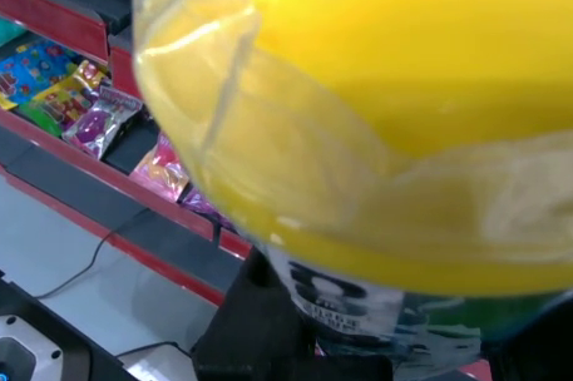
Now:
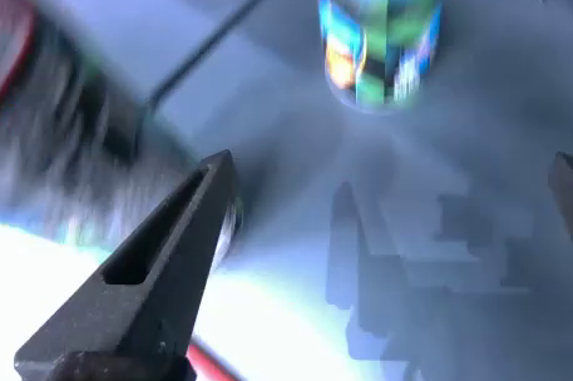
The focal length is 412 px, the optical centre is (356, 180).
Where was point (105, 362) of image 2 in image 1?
on the gripper
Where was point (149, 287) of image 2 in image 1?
on the gripper
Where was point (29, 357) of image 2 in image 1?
on the gripper
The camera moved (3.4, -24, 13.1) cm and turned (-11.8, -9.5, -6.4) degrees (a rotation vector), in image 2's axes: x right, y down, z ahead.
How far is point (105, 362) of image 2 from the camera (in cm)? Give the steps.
In image 1: it moves with the camera, so can't triangulate
Estimated depth ≈ 6.1 cm
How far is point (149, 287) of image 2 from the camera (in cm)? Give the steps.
In image 1: it moves with the camera, so can't triangulate
Estimated depth ≈ 7.3 cm
